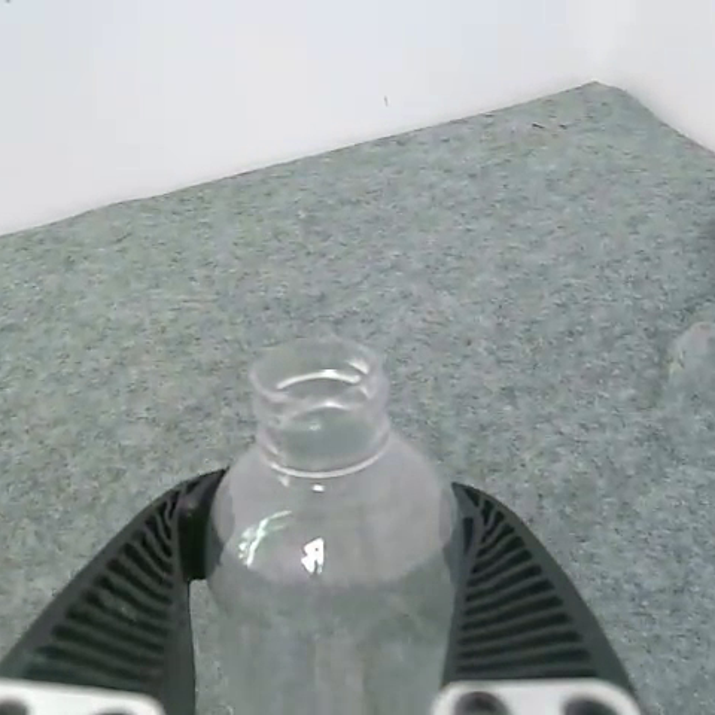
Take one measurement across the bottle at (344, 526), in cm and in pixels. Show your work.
Actual size ~ 4.3 cm
Endpoints: (209, 526), (456, 526)
Size in the image = 456 - 209 = 247 px
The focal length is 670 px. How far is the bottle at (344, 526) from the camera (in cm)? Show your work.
Distance from the camera = focal length * actual size / size in the image = 670 * 4.3 / 247 = 11.7 cm
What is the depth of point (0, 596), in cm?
25.2
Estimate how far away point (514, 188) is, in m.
0.402
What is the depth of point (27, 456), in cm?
29.1
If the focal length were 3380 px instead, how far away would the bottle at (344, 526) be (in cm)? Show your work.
Distance from the camera = focal length * actual size / size in the image = 3380 * 4.3 / 247 = 58.8 cm
